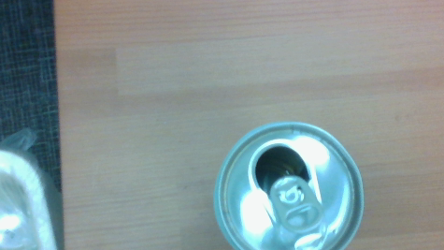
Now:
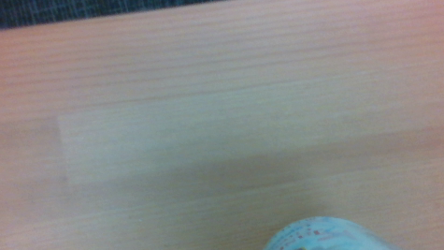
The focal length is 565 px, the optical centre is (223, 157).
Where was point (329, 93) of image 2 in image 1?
[303, 44]
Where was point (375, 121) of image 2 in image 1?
[334, 66]
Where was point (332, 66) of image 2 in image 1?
[306, 25]
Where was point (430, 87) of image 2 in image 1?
[375, 45]
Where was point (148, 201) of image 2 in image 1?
[170, 110]
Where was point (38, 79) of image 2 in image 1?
[103, 21]
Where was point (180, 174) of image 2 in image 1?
[194, 93]
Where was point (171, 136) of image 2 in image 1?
[190, 66]
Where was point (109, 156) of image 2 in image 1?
[146, 77]
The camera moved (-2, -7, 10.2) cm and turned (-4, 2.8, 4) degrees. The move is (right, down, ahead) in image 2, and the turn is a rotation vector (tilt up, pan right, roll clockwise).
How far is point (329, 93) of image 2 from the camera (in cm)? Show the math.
In image 1: (303, 44)
Lens distortion: small
With the camera's turn undone = (303, 44) rotated by (4, -2.8, -4) degrees = (267, -1)
Disparity in y = -1 - 93 = -94 px
Pixels from centre = -1 - 157 = -158 px
Depth = (focal length · move down - pixels from centre · move ahead) / disparity = (565 · (-7) - (-158) · 10.2) / (-94) = (-3955 - (-1611.6)) / (-94) = -2343.4 / (-94) = 24.9 cm
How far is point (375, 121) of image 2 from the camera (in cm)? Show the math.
In image 1: (334, 66)
Lens distortion: small
With the camera's turn undone = (334, 66) rotated by (4, -2.8, -4) degrees = (299, 19)
Disparity in y = 19 - 121 = -102 px
Pixels from centre = 19 - 157 = -138 px
Depth = (focal length · move down - pixels from centre · move ahead) / disparity = (565 · (-7) - (-138) · 10.2) / (-102) = (-3955 - (-1407.6)) / (-102) = -2547.4 / (-102) = 25.0 cm
